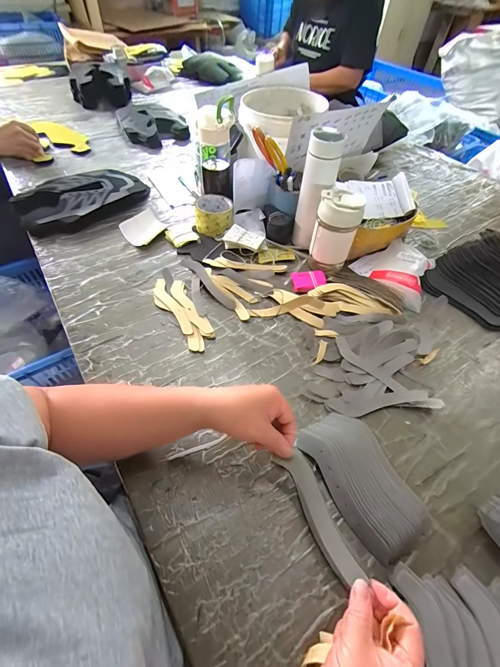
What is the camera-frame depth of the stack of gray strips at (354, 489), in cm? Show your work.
Edges: (318, 420), (411, 550)
True size across the view ≈ 20.8 cm
Apparent size = √((411 − 318)² + (550 − 420)²) = 160 px
Focal length ≈ 300 px
Depth = focal length × true size ÷ apparent size = 300 × 20.8 ÷ 160 = 39.0 cm
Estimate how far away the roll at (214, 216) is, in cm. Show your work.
Edges: (214, 194), (214, 238)
True size across the view ≈ 10.3 cm
Apparent size = 238 − 194 = 44 px
Depth = focal length × true size ÷ apparent size = 300 × 10.3 ÷ 44 = 70.2 cm
